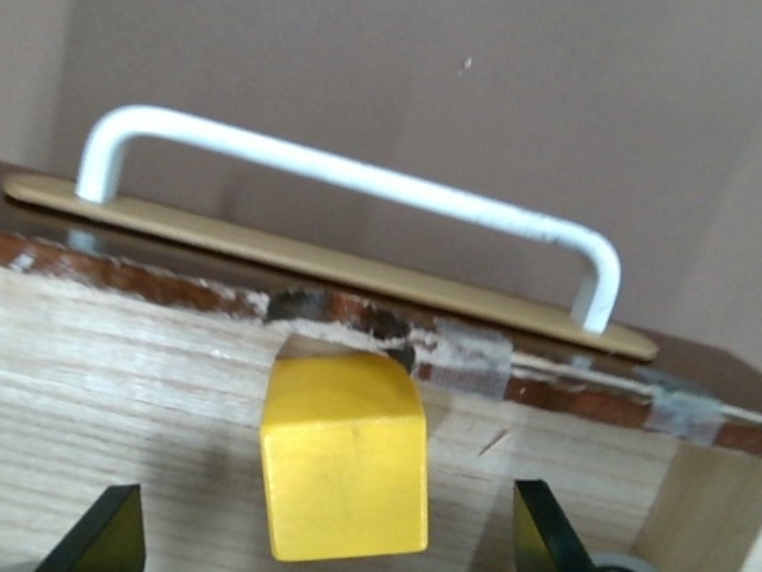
If this image were split down the middle into two tiles, which tile would lack the handle, right or left? right
Would moving the gripper right in the camera's view bring it closer to the handle? no
In pixel coordinates where y counts downward from the top row, which of the yellow block at (x=343, y=416) or the handle has the smaller y value? the handle
